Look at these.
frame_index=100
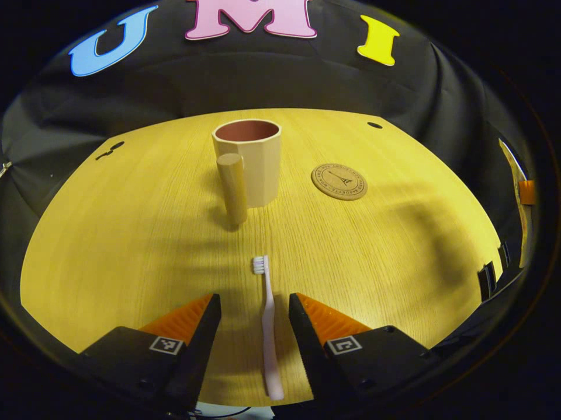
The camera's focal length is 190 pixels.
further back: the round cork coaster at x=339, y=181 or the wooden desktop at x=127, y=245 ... the round cork coaster
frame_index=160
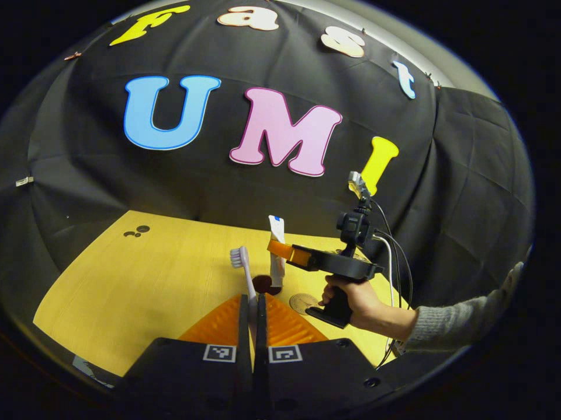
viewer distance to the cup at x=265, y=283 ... 434 millimetres
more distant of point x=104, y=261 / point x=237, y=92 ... point x=237, y=92
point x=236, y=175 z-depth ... 640 millimetres
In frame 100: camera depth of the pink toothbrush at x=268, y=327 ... 135 millimetres
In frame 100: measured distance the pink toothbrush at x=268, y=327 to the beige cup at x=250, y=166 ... 176 millimetres
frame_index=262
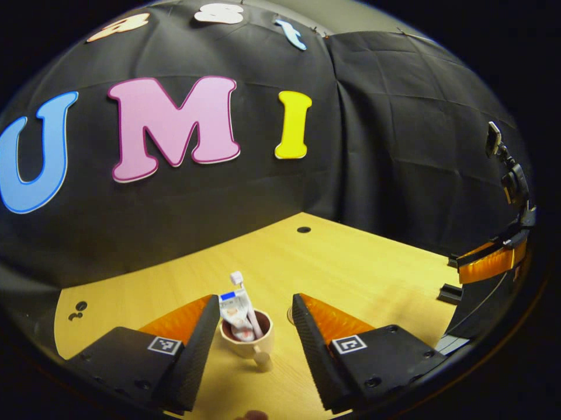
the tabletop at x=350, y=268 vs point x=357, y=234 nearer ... the tabletop at x=350, y=268
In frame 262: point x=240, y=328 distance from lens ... 194 millimetres
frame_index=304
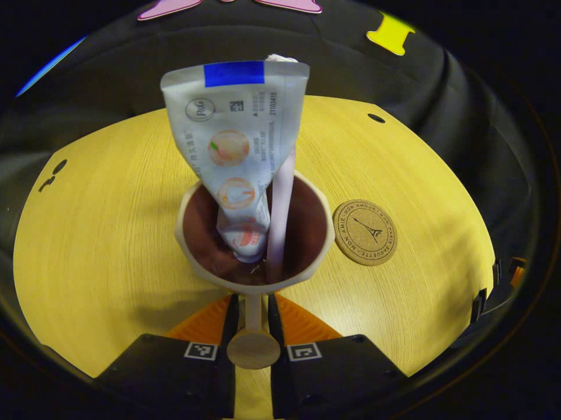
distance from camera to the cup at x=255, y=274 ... 142 millimetres
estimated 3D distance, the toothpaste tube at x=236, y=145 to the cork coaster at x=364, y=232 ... 193 millimetres
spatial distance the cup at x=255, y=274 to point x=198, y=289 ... 60 millimetres
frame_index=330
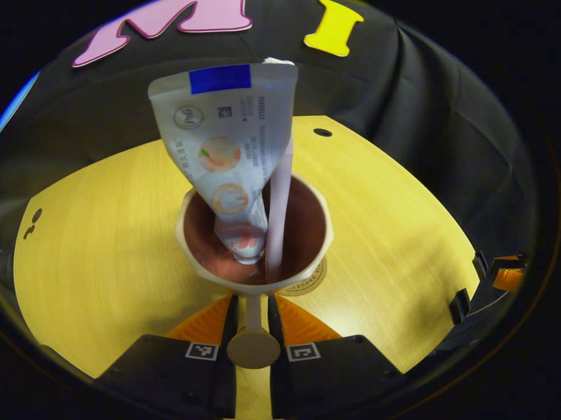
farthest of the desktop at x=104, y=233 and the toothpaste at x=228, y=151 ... the desktop
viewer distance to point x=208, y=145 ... 59 millimetres
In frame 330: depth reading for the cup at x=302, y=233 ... 116 millimetres
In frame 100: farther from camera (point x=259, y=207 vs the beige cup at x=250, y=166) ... point x=259, y=207
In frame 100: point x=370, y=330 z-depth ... 75 millimetres
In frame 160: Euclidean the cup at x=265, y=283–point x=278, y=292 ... 72 millimetres
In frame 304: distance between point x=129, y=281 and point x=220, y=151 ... 184 millimetres
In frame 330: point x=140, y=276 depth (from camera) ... 176 millimetres
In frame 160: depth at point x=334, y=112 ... 581 millimetres
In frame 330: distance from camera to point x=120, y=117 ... 243 millimetres
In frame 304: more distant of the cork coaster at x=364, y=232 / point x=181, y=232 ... the cork coaster at x=364, y=232
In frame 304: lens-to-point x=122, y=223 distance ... 164 millimetres
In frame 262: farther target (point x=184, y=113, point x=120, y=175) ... point x=184, y=113
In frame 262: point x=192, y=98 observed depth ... 373 millimetres
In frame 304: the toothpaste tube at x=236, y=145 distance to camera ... 61 millimetres
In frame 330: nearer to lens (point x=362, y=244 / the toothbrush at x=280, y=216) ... the toothbrush at x=280, y=216
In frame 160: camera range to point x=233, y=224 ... 759 millimetres
